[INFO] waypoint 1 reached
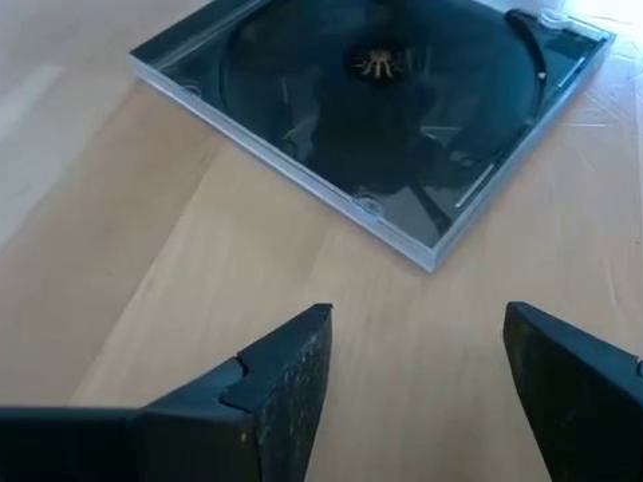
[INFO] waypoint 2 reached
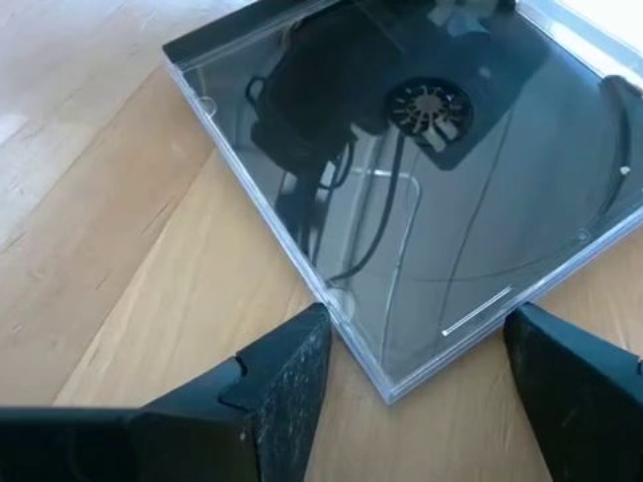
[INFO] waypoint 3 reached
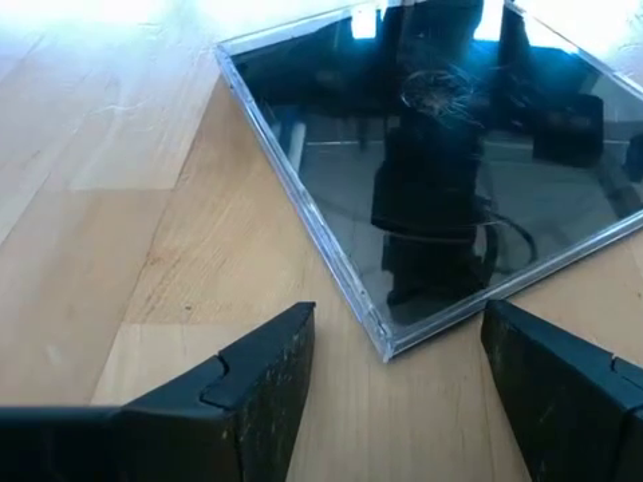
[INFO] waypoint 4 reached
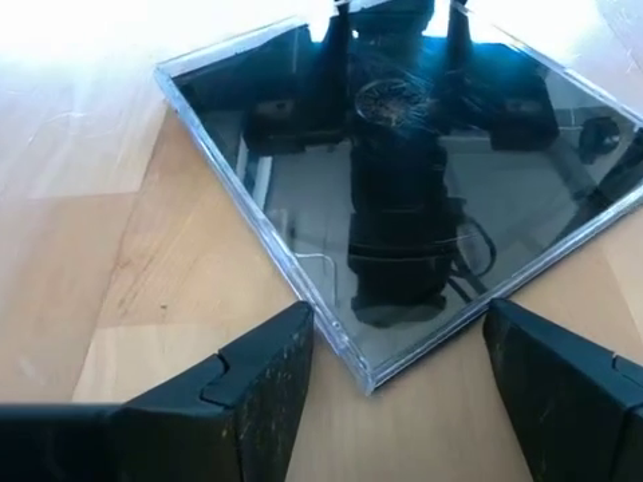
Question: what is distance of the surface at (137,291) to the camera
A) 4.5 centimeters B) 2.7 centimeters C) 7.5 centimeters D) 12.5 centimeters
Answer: D

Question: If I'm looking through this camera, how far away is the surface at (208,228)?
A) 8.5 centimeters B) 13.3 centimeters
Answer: B

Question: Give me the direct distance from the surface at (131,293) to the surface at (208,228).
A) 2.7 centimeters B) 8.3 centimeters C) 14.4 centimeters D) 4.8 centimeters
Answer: A

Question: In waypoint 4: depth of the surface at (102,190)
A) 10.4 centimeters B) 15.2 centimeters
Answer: B

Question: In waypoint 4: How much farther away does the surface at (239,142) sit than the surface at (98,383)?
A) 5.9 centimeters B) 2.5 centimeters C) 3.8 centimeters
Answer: C

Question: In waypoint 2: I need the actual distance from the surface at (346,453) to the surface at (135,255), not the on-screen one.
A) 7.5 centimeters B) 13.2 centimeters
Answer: A

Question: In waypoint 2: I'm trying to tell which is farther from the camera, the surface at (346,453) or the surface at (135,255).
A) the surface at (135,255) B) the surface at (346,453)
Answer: A

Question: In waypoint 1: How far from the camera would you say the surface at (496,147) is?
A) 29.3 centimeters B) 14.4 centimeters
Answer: B

